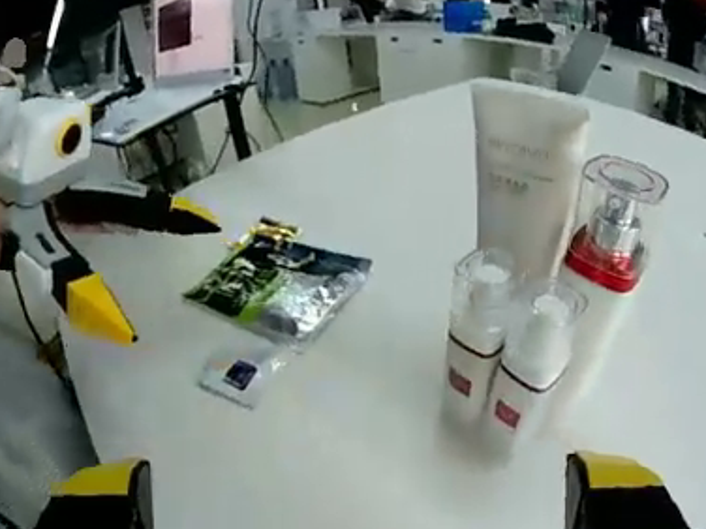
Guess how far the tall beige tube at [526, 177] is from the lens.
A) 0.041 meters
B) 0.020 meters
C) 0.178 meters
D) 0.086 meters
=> C)
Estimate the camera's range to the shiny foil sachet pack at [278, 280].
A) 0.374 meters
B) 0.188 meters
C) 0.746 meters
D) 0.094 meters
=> A)
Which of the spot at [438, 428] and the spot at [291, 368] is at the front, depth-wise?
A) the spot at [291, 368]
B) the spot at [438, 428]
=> B)
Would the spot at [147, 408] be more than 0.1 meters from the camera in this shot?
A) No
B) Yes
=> B)
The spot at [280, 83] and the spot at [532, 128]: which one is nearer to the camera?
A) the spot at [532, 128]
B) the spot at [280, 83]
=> A)
